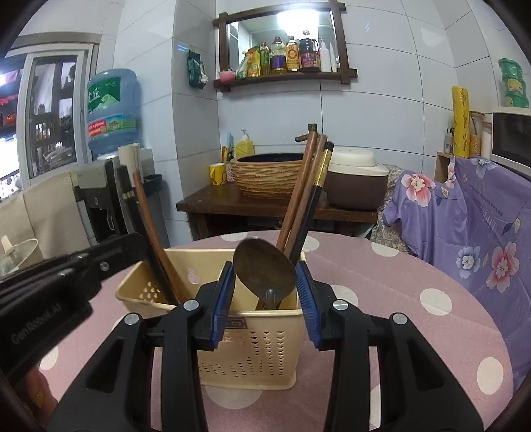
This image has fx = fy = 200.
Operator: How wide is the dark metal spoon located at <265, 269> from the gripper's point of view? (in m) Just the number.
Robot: 0.03
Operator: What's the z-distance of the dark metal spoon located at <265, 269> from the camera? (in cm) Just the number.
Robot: 12
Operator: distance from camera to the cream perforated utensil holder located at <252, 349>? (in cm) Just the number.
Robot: 12
